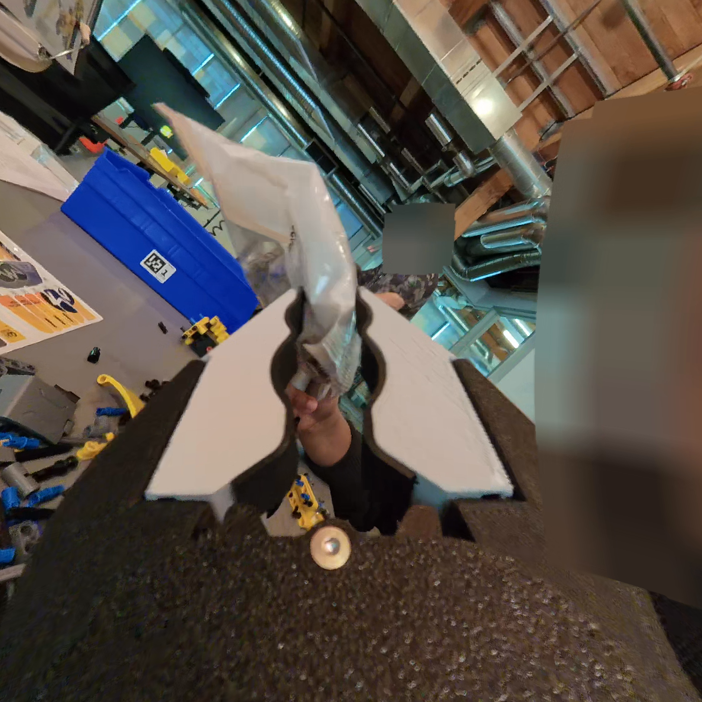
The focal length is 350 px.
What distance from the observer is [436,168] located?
3973mm

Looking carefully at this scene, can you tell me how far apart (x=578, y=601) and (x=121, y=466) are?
79mm

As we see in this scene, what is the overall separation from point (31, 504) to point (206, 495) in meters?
0.159

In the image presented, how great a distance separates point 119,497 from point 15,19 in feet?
1.128

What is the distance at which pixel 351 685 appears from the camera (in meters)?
0.043

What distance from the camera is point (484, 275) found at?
160.27 inches

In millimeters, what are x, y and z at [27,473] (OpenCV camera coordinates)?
(-153, 57, 160)

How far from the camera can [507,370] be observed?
3.374 m

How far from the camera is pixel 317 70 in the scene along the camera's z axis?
4.134 m

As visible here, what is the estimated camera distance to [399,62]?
351.6 cm

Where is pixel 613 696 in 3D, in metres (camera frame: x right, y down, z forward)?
(0.029, 0.038, 0.044)

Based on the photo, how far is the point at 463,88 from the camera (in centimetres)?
232.2

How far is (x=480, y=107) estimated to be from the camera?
7.768 ft

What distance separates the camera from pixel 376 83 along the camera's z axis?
4013mm

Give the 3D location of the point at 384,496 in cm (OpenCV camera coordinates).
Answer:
(0.7, 3.1, 7.9)

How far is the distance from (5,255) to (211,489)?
0.352 metres

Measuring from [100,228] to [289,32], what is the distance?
5099 millimetres

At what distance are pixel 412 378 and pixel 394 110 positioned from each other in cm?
489.9
